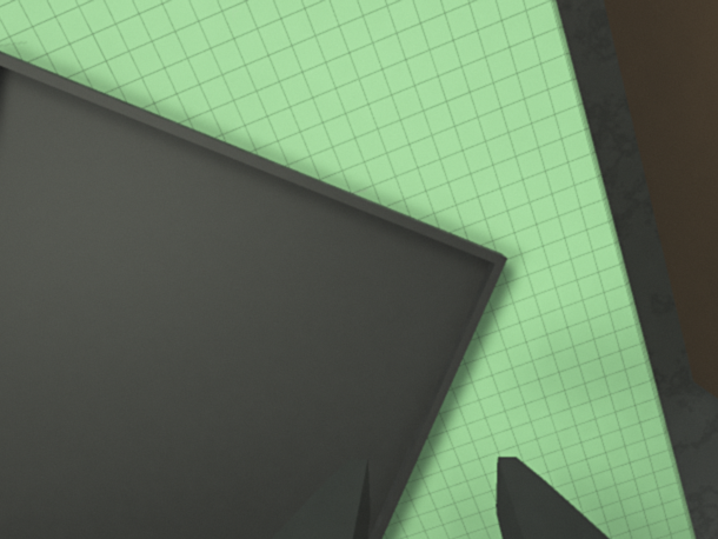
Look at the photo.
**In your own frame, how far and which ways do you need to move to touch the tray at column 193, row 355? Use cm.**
Left: 9.5 centimetres / up: 1.1 centimetres / forward: 7.3 centimetres

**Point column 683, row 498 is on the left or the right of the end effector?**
Right

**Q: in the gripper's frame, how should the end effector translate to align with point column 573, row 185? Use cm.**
Right: 5.6 centimetres / up: 7.8 centimetres

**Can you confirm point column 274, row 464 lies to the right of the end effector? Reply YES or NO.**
NO

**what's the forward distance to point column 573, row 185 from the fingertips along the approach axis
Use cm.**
Approx. 7.7 centimetres

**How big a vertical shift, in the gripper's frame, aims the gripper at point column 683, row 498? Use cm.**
Down: 6.2 centimetres

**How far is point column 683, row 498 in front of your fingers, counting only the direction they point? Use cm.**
Approx. 8.2 centimetres

